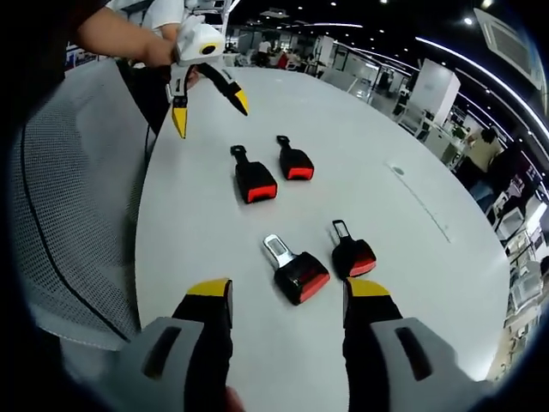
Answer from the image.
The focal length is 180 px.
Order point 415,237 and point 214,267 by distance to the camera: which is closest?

point 214,267

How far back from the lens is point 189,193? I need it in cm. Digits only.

25.9

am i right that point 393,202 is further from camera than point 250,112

no

